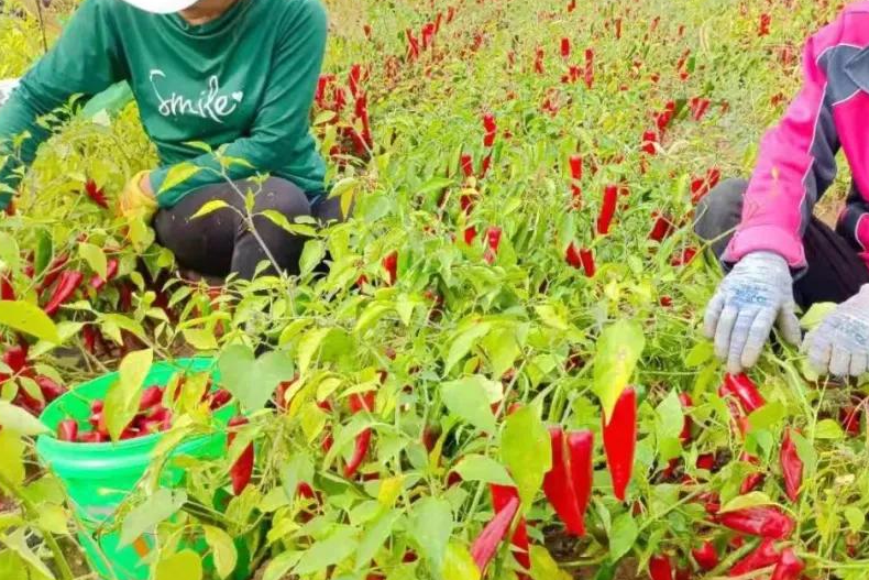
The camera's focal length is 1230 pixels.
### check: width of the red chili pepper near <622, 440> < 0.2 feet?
Yes.

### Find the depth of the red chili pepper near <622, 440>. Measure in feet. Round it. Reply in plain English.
The scene depth at the red chili pepper near <622, 440> is 4 feet.

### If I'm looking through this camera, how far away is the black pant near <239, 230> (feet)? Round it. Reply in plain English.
As far as I can tell, the black pant near <239, 230> is 7 feet from the camera.

